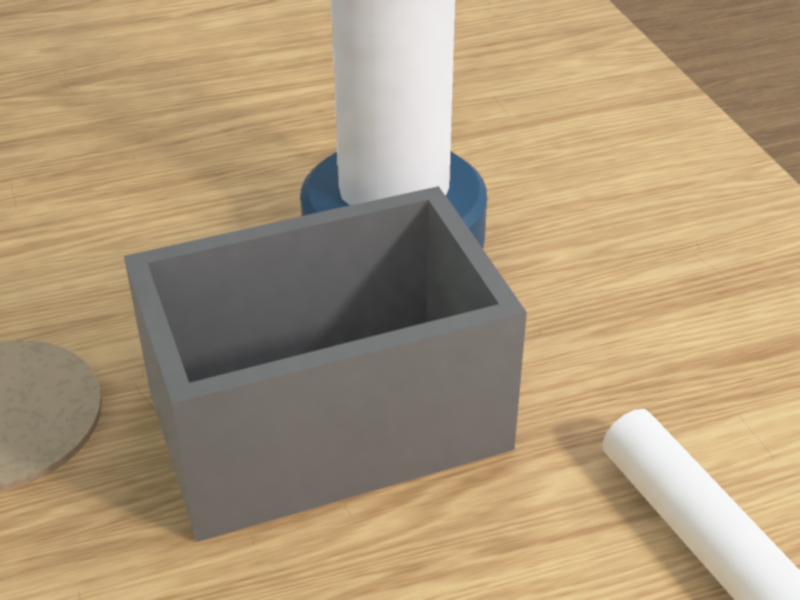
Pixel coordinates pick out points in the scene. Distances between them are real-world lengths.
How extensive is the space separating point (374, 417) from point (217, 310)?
9.2cm

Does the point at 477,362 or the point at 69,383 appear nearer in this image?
the point at 477,362

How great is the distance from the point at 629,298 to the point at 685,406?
0.246ft

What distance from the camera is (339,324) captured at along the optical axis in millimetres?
543

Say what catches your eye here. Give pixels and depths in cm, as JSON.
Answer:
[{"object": "bin", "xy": [335, 394], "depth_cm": 45.0}]

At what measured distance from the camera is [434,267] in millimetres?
531

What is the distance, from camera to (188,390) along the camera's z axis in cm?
42.8

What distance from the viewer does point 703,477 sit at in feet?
1.532

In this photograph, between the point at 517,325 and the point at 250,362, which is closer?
the point at 517,325

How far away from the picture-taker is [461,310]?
0.509 m

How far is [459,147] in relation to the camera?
68.8 centimetres

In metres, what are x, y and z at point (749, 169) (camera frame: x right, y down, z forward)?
(0.196, -0.073, 0.671)

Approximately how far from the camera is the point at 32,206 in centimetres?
64.5

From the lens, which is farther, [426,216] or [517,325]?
[426,216]

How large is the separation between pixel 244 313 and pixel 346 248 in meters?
0.052

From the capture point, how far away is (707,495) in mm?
459

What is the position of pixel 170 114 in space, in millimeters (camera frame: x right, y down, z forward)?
(-137, -111, 716)

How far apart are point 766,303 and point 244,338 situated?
0.254 metres
